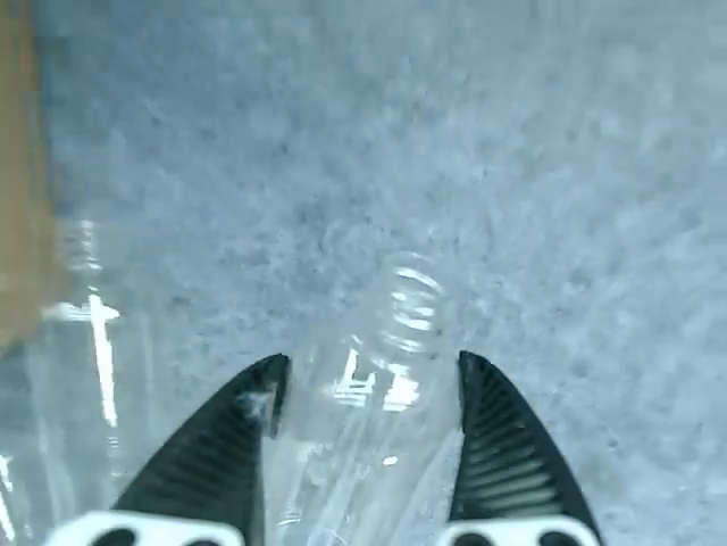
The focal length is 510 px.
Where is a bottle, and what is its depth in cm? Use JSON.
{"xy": [92, 374], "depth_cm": 19.2}
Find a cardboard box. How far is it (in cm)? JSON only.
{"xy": [28, 272], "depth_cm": 16.2}
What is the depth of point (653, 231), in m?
0.173
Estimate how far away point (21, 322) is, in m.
0.160
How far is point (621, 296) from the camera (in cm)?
18.1
